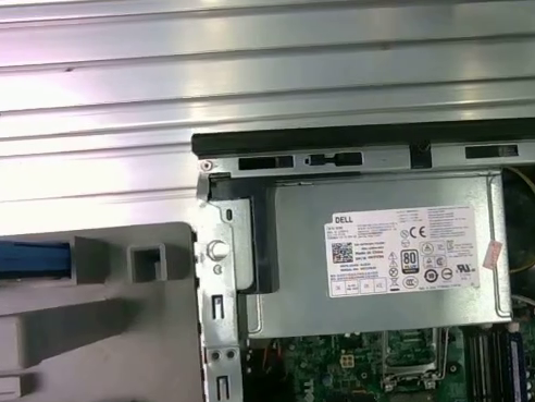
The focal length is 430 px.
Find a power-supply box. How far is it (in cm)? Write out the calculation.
Position in the image: (376, 254)
Edges: (277, 259), (504, 244)
Span in pixels = √((504 − 277)² + (259 − 244)²) = 227 px
Real span ≈ 11.7 cm
Distance = focal length × real span / span in pixels = 430 × 11.7 / 227 = 22.2 cm
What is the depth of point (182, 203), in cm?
37.9
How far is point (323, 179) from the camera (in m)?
0.220
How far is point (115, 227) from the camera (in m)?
0.370
